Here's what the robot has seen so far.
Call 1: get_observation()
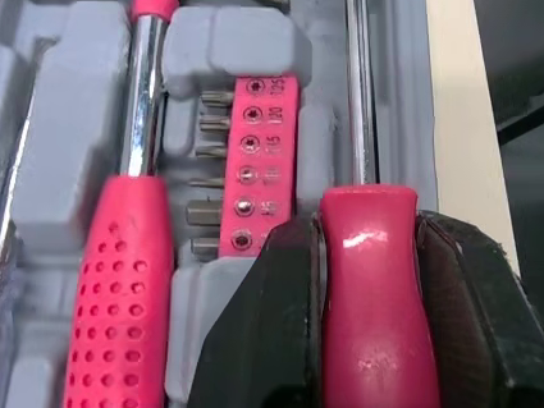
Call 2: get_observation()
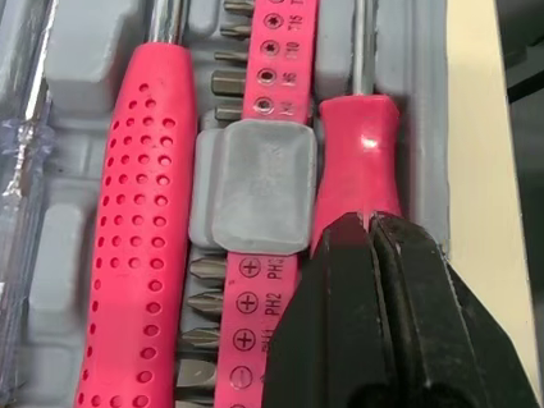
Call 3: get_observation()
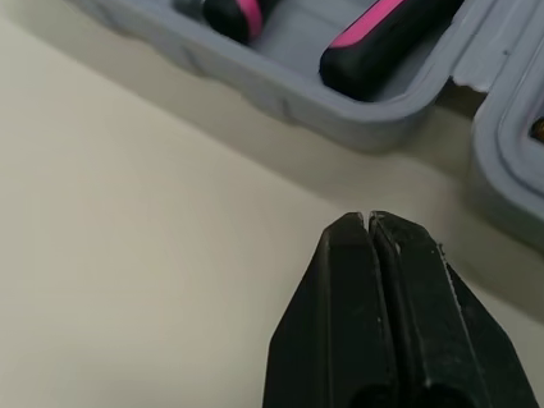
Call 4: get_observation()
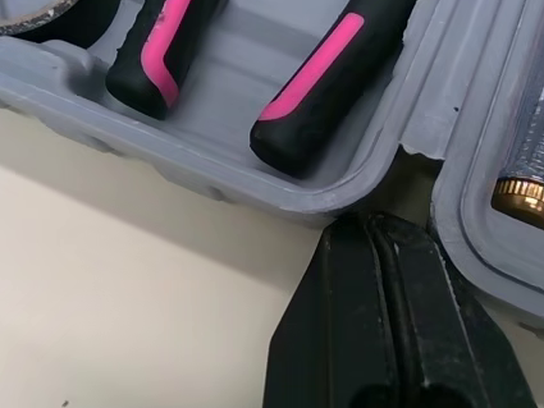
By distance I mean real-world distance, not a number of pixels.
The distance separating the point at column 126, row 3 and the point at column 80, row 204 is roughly 4.7 centimetres.
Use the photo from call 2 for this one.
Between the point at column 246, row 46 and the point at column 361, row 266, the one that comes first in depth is the point at column 361, row 266.
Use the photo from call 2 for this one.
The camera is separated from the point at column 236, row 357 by 11.0 centimetres.
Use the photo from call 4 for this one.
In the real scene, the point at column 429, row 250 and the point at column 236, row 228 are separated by 4.0 centimetres, point to point.
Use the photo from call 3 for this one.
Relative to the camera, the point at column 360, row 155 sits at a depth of 10.8 centimetres.
